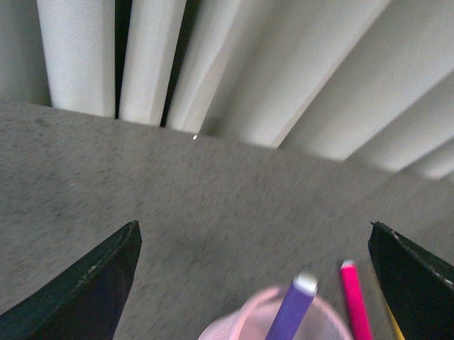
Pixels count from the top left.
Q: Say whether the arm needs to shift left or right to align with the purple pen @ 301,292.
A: Right.
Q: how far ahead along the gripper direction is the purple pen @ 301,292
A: 3.1 cm.
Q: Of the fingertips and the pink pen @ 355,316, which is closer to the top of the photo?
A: The fingertips.
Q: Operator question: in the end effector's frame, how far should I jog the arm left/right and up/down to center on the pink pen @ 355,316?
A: Right by 13.0 cm; down by 21.5 cm.
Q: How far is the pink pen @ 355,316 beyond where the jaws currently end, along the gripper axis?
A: 10.7 cm.
